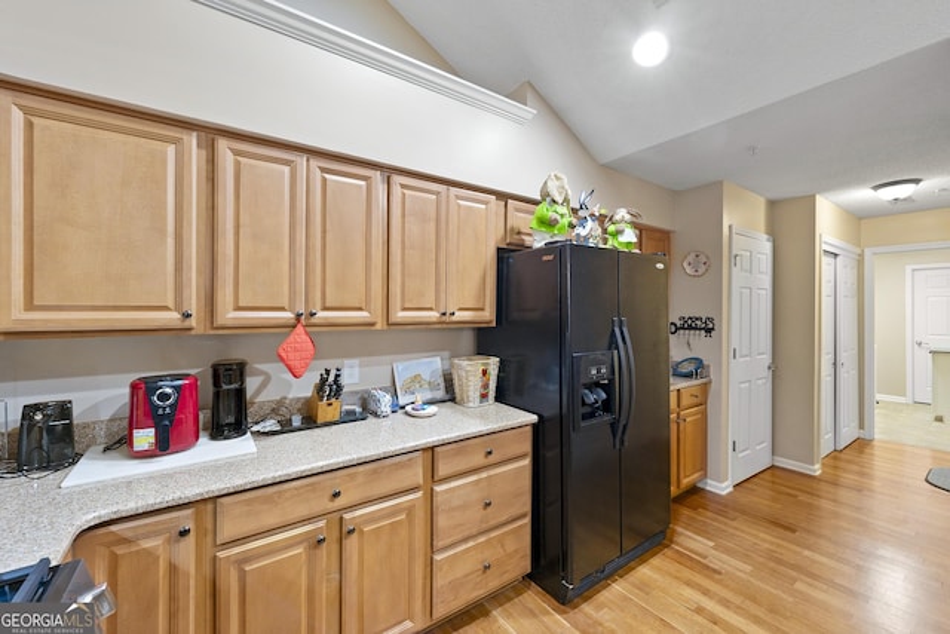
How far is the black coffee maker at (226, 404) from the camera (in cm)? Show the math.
Opposite edges: (229, 359), (229, 439)
Real span ~ 32.6 cm
Apparent span = 439 - 359 = 80 px
Focal length ~ 400 px
Depth = focal length * real span / apparent span = 400 * 32.6 / 80 = 163.0 cm
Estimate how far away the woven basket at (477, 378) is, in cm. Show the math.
Opposite edges: (475, 355), (474, 407)
Real span ~ 29.4 cm
Apparent span = sqrt((475 - 474)**2 + (407 - 355)**2) = 52 px
Depth = focal length * real span / apparent span = 400 * 29.4 / 52 = 226.2 cm
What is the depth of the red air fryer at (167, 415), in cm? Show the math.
Opposite edges: (163, 374), (163, 455)
Real span ~ 28.9 cm
Apparent span = 455 - 374 = 81 px
Depth = focal length * real span / apparent span = 400 * 28.9 / 81 = 142.7 cm
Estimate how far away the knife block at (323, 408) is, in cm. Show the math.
Opposite edges: (309, 408), (342, 408)
Real span ~ 15.4 cm
Apparent span = 342 - 309 = 33 px
Depth = focal length * real span / apparent span = 400 * 15.4 / 33 = 186.7 cm
